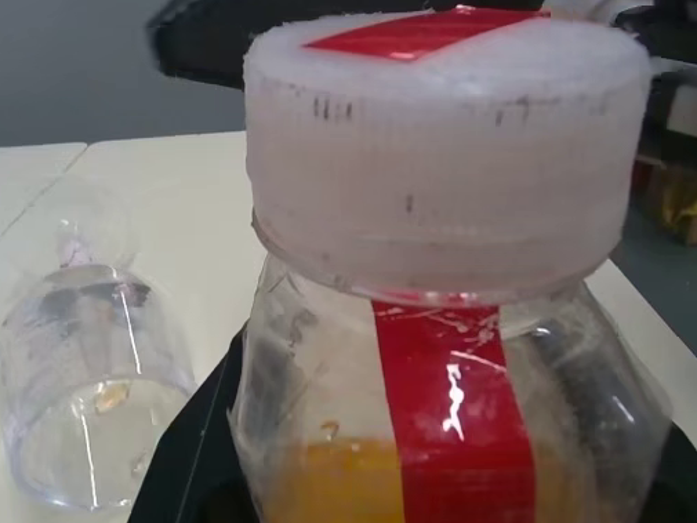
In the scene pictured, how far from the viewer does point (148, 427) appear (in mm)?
228

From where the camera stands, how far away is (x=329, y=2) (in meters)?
0.073

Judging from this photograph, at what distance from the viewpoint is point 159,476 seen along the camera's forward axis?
6.2 cm

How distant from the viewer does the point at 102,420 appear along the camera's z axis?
23.3 cm

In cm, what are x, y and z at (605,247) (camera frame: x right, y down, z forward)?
(3.0, -0.2, 6.2)

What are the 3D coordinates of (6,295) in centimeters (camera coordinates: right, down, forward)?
(-20.8, 2.1, 32.9)

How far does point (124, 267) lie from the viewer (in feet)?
1.117

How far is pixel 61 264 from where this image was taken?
35.0 cm

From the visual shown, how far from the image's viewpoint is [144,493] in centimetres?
6.1

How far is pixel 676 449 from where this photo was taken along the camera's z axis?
66 millimetres

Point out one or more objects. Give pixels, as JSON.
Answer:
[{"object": "drink", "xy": [337, 520]}, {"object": "wine glass", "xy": [83, 388]}, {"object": "bottle", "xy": [449, 395]}]
